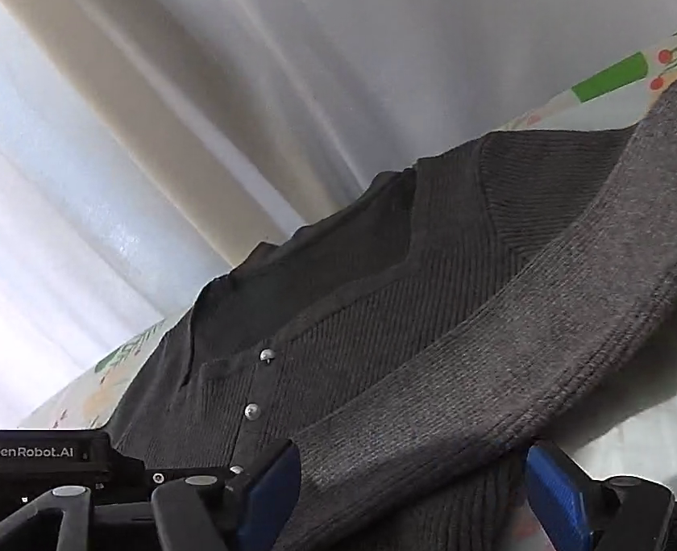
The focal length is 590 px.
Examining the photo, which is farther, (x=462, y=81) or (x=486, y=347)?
(x=462, y=81)

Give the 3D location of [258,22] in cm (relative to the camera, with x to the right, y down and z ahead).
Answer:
(-6.8, -20.0, 45.0)

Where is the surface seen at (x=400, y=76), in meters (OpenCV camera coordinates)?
(0.046, -0.159, 0.462)

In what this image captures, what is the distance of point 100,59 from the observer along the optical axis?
462 millimetres

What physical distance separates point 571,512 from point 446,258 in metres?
0.22

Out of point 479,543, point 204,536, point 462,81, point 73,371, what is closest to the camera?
point 204,536

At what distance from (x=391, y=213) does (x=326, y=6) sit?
17.8cm

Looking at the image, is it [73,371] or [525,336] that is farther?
[73,371]

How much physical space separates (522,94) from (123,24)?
0.34 meters

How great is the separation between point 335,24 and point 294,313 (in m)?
0.23

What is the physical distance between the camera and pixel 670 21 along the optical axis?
1.239 ft

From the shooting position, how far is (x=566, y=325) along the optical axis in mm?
167

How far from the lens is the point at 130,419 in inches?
17.89

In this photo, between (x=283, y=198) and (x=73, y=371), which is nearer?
(x=283, y=198)

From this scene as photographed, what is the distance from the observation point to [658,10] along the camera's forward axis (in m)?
0.38

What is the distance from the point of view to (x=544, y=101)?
44.7 cm

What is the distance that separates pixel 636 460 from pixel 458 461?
0.05 meters

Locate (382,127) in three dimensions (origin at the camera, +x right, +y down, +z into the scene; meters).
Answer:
(0.035, -0.123, 0.491)

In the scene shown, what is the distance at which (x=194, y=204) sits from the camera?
0.54m

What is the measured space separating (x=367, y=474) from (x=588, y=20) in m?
0.38

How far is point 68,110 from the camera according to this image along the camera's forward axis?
525 millimetres

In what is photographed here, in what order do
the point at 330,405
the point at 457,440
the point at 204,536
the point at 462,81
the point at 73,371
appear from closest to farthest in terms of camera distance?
1. the point at 204,536
2. the point at 457,440
3. the point at 330,405
4. the point at 462,81
5. the point at 73,371

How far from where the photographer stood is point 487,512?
6.19 inches
